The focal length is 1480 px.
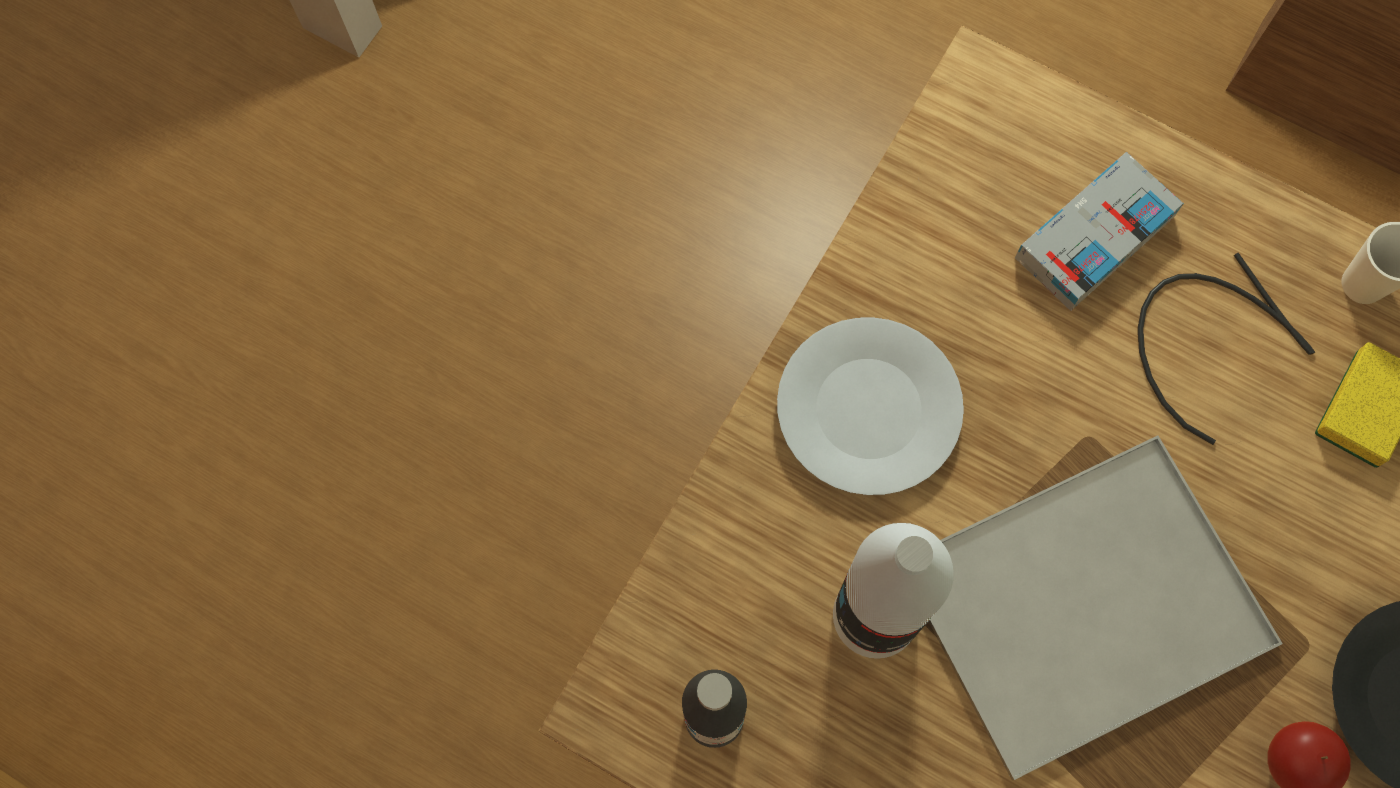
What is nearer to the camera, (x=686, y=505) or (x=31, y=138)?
(x=686, y=505)

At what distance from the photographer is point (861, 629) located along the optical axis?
1392 millimetres

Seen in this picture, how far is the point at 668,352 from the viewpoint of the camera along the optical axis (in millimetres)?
2619

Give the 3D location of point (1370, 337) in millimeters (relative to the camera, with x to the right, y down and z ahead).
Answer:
(729, -61, 1611)

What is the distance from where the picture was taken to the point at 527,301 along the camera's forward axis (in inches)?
104.38

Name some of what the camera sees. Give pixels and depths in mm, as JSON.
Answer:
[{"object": "tray", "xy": [1093, 607], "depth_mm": 1521}, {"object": "plate", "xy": [870, 406], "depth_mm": 1588}]

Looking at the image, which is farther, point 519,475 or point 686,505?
point 519,475

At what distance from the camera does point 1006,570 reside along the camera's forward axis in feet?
5.03

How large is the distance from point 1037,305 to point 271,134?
1.67m

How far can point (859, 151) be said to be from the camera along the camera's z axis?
2.74 m

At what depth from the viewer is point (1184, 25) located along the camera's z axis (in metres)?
2.81

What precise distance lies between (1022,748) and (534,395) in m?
1.32

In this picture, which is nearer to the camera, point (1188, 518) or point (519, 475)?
point (1188, 518)

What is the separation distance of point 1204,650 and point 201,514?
171.1 centimetres

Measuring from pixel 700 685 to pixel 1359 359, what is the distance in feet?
2.67

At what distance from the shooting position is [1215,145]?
8.972 feet

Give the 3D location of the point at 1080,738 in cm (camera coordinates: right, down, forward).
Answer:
(38.0, 34.4, 148.1)

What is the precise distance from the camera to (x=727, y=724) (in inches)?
52.76
